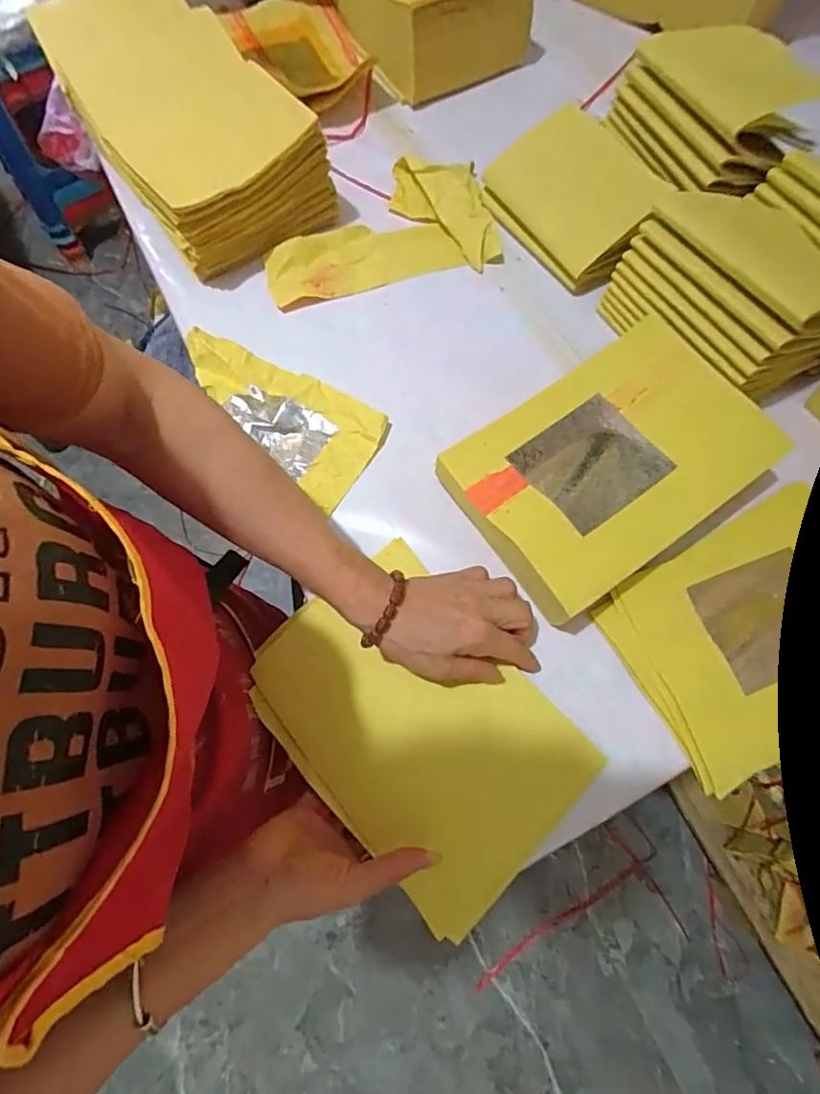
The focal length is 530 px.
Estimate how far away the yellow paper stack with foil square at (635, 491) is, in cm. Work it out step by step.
Opposite edges: (495, 552), (723, 376)
Real size ≈ 23.5 cm
Size in pixels = √((723 - 495)² + (552 - 376)²) = 288 px
Depth = focal length · real size / size in pixels = 530 · 23.5 / 288 = 43.2 cm
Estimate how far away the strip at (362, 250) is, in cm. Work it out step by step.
Opposite edges: (264, 267), (494, 221)
Real size ≈ 24.3 cm
Size in pixels = √((494 - 264)² + (267 - 221)²) = 235 px
Depth = focal length · real size / size in pixels = 530 · 24.3 / 235 = 54.8 cm
